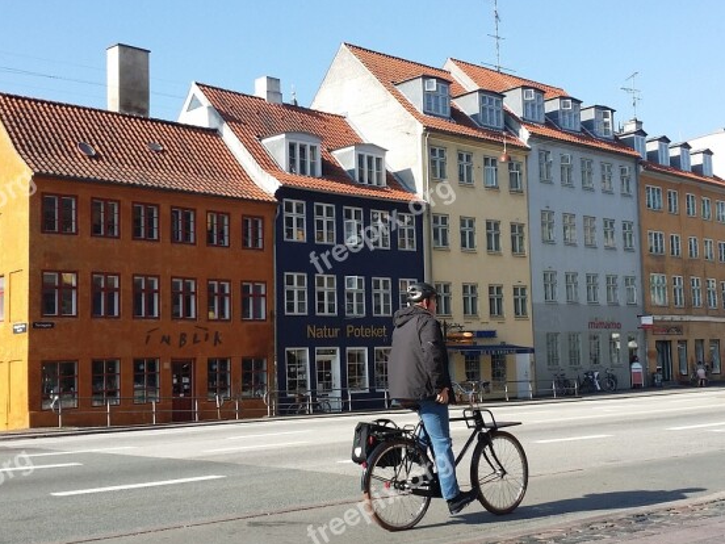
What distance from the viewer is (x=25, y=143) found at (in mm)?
34869

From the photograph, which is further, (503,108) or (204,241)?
(503,108)

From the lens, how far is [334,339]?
4129cm

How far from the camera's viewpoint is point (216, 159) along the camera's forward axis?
40443 mm

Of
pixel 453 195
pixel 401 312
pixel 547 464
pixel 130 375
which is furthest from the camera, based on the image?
pixel 453 195

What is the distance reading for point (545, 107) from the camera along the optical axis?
55476mm

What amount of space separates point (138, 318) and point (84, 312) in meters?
1.96

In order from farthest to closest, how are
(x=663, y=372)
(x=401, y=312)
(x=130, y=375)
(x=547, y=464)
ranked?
(x=663, y=372), (x=130, y=375), (x=547, y=464), (x=401, y=312)

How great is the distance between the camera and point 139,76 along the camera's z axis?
1687 inches

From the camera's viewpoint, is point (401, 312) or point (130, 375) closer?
point (401, 312)

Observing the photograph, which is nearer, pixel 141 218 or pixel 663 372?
pixel 141 218

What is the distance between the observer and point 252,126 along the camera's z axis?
141 ft

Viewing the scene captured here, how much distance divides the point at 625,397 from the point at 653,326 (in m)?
14.5

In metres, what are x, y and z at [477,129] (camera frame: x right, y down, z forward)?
(5.20, -6.45, 49.26)

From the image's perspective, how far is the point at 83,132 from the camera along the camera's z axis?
122 feet

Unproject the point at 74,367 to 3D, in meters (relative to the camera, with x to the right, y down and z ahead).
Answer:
(-8.85, 2.93, 34.05)

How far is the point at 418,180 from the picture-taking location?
45.6 metres

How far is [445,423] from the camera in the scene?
870cm

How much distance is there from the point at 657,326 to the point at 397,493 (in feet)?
166

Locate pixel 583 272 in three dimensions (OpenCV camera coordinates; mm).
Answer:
(10881, 32, 53298)

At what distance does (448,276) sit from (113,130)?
15589mm

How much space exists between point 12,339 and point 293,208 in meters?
11.3

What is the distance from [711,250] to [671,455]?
5132cm
